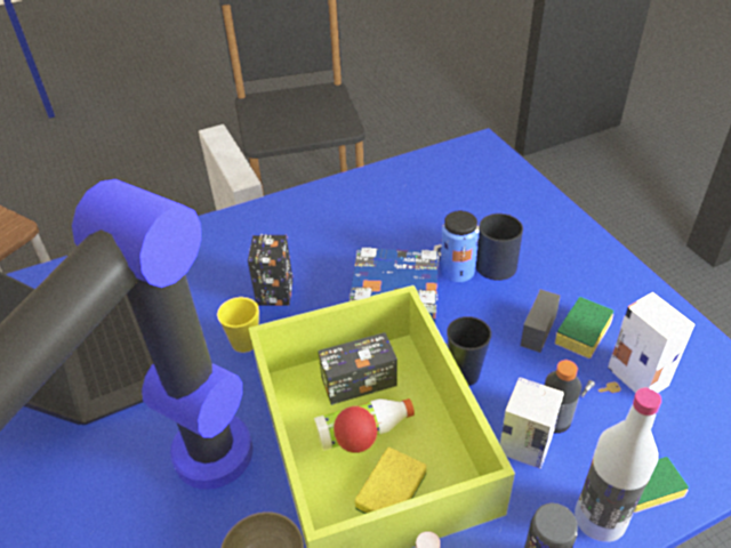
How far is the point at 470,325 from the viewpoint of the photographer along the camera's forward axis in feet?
4.026

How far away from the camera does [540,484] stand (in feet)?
3.632

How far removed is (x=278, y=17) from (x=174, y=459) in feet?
6.222

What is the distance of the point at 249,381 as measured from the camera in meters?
1.275

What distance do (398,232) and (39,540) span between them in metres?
0.894

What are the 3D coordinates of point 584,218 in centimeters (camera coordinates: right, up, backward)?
(48.9, 12.4, -157.4)

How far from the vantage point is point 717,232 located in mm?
2550

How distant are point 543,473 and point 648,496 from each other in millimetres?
157

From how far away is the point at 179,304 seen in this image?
889 mm

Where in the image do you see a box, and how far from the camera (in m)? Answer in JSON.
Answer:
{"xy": [649, 344], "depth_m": 1.146}

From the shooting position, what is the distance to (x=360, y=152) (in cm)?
257.2

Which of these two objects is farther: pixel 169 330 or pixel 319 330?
pixel 319 330

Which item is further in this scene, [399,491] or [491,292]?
[491,292]

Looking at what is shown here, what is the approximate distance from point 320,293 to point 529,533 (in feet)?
2.145

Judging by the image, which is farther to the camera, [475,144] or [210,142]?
[210,142]

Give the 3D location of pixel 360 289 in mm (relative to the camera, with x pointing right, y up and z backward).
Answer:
(-10, -29, -1348)

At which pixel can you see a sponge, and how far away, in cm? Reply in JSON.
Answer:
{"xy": [584, 327], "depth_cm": 129.2}

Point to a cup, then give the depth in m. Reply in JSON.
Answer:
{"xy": [468, 338], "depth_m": 1.245}

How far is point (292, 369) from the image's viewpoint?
1.288 metres

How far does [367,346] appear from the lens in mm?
1220

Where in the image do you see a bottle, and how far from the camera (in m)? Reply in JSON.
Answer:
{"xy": [619, 472], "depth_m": 0.912}
